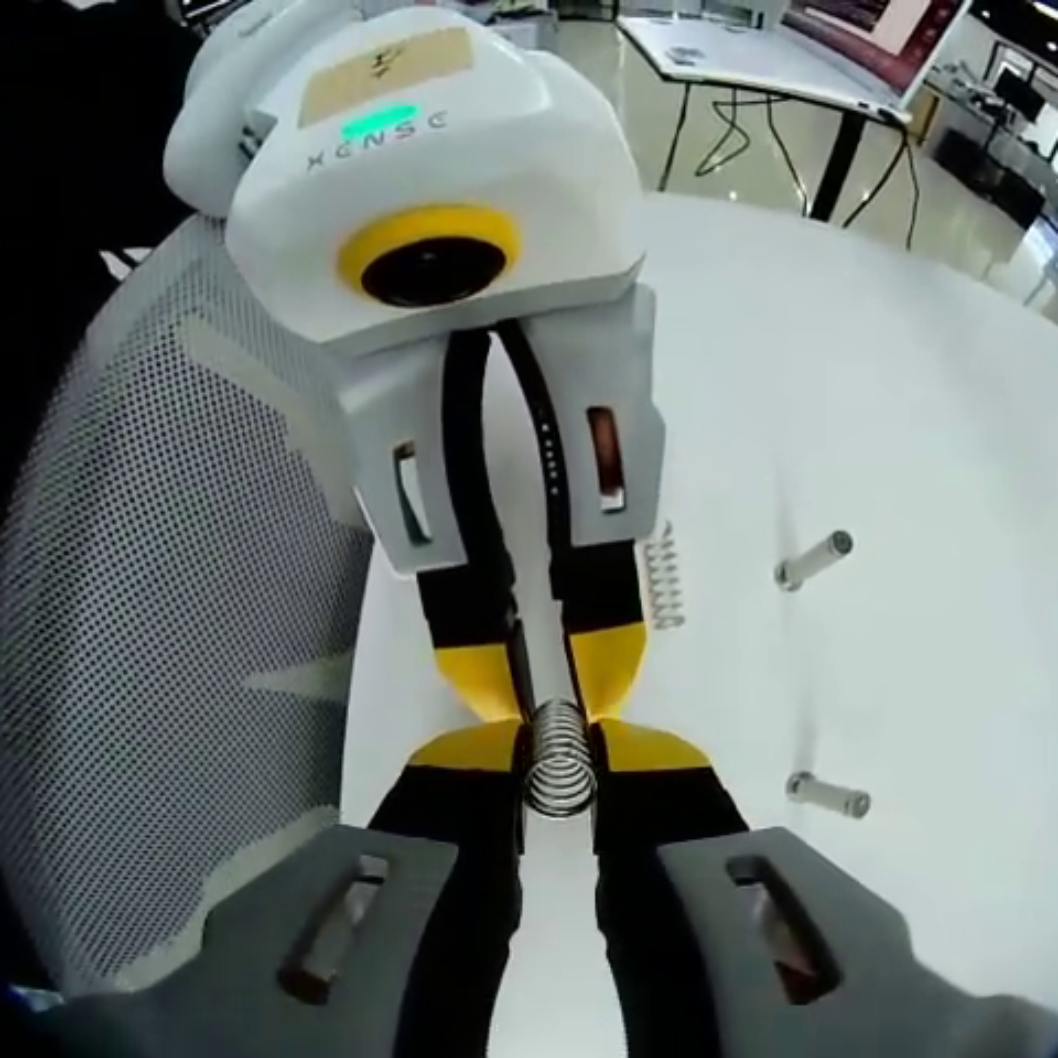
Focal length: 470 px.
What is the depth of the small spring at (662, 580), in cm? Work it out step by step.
True size ≈ 4.5 cm
Edge pixels: (658, 537), (668, 627)
Size in the image = √((668 - 658)² + (627 - 537)²) = 91 px
Distance from the camera = focal length · true size / size in the image = 470 · 4.5 / 91 = 23.2 cm
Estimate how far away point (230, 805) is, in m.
0.16
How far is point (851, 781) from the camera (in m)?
0.18
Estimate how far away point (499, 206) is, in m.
0.05
